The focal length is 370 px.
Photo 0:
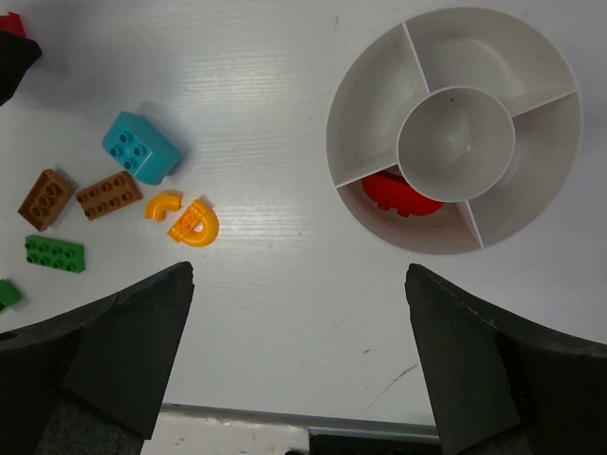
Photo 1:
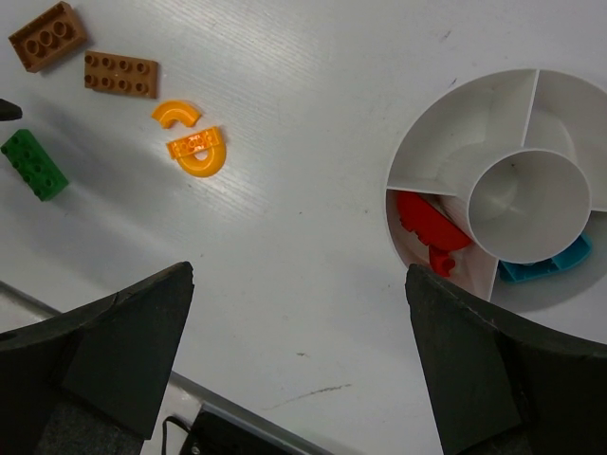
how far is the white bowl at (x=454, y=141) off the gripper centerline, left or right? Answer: 112 mm right
